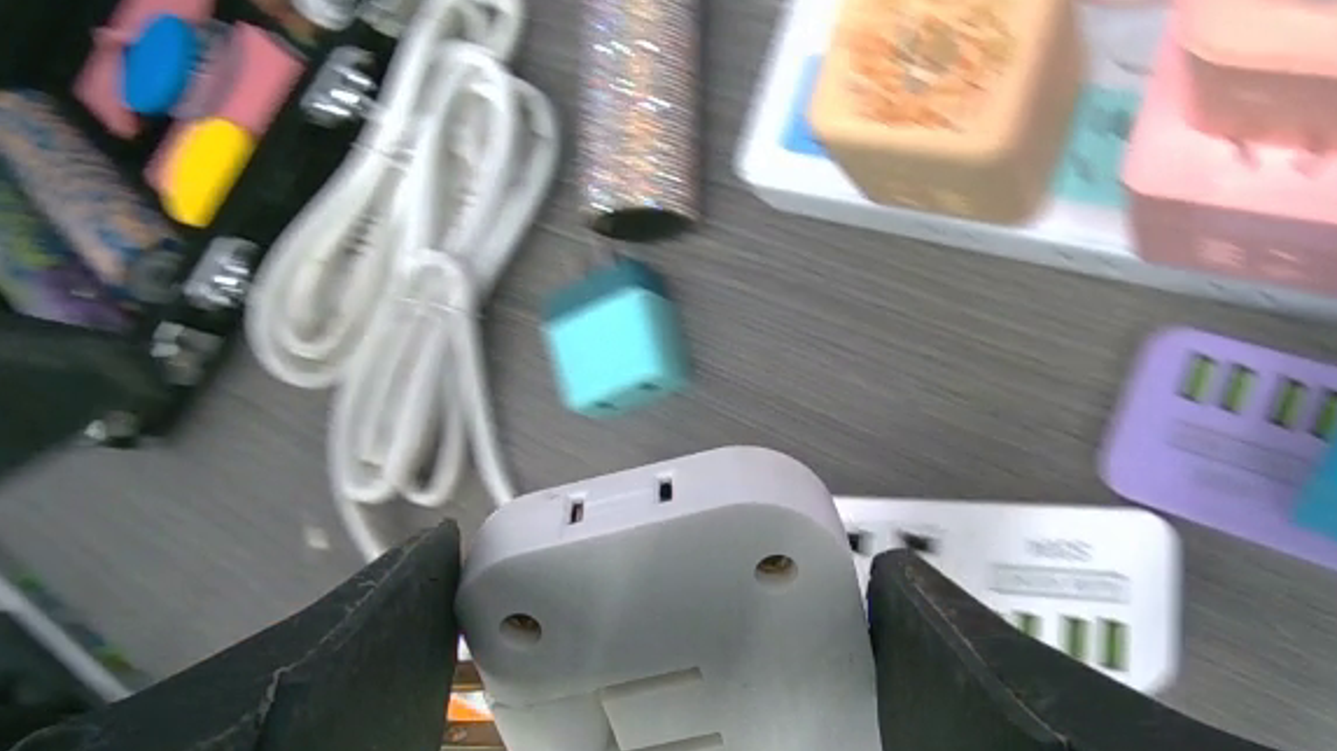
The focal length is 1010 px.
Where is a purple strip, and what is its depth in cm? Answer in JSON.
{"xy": [1200, 460], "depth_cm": 26.1}
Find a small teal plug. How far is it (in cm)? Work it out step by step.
Position in the image: (617, 344)
Endpoints: (551, 354), (678, 321)
Span in pixels = √((678 - 551)² + (354 - 321)²) = 131 px
Real span ≈ 4.6 cm
Depth = focal length · real span / span in pixels = 1010 · 4.6 / 131 = 35.5 cm
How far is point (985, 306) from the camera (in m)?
0.321
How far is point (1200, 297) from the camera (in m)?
0.290
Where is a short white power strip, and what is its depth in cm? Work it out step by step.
Position in the image: (663, 612)
Endpoints: (494, 711), (864, 625)
Span in pixels = √((864 - 494)² + (711 - 625)²) = 380 px
Real span ≈ 5.4 cm
Depth = focal length · real span / span in pixels = 1010 · 5.4 / 380 = 14.4 cm
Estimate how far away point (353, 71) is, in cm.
41.1
